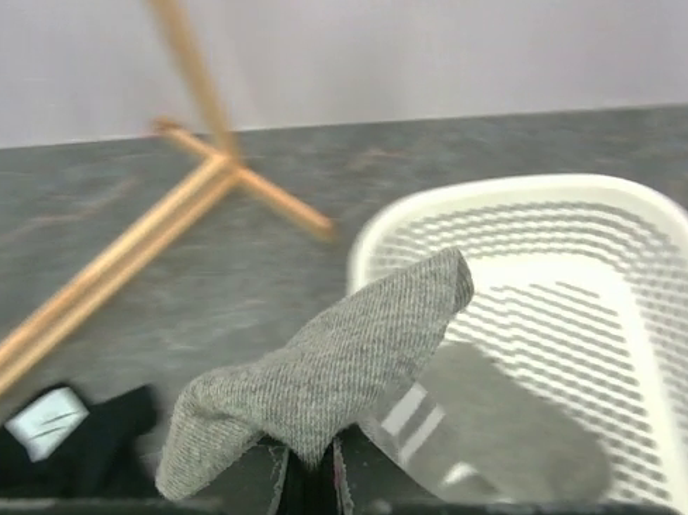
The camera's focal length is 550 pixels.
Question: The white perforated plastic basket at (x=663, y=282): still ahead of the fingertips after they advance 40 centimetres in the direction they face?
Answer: nope

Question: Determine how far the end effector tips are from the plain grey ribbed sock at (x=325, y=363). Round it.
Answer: 4 centimetres

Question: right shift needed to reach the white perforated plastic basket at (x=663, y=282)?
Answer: yep

